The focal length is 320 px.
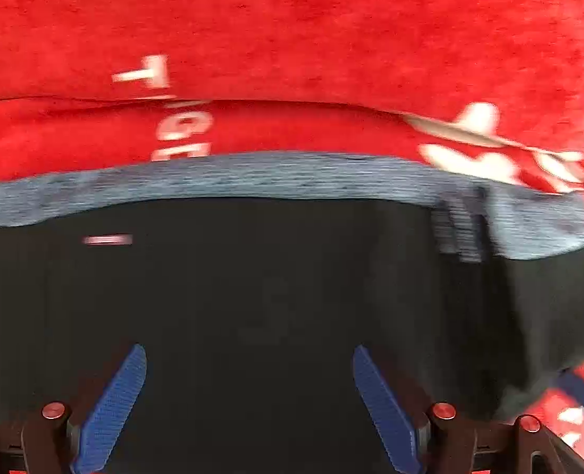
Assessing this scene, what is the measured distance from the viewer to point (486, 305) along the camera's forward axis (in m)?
0.199

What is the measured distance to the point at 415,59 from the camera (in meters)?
0.200

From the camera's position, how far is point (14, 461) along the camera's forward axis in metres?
0.044

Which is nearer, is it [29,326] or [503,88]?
[29,326]

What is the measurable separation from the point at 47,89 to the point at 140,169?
13.2cm

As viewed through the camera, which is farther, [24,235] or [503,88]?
[503,88]

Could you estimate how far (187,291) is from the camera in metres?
0.171

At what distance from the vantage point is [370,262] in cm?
19.2

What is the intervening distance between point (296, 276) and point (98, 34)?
214 mm

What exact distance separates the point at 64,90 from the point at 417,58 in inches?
10.74

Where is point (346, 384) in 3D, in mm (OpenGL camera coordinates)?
(32, -81, -166)

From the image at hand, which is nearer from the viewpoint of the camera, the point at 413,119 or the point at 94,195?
the point at 94,195

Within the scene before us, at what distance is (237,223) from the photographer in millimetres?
188

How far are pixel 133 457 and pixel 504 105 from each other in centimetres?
38.3

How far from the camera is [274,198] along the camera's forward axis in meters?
0.195

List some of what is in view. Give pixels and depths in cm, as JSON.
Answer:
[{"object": "black pants", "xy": [246, 299], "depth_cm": 17.4}, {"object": "red cloth", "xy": [299, 4], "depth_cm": 16.8}]

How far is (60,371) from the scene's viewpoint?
0.472ft

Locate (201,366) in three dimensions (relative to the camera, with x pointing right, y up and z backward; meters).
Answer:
(-0.048, -0.069, -0.160)
